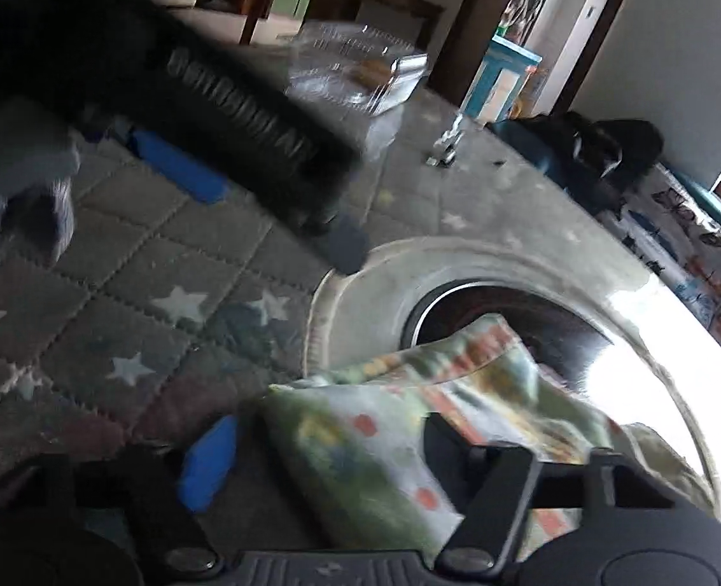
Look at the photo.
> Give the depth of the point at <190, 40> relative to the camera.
80 mm
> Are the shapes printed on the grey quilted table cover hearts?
No, they are stars.
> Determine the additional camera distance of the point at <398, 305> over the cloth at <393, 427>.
92 mm
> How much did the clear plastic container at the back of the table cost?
Can't tell from the photo.
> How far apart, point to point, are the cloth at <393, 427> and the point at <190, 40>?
144 mm
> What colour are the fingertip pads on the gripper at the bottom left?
Blue.
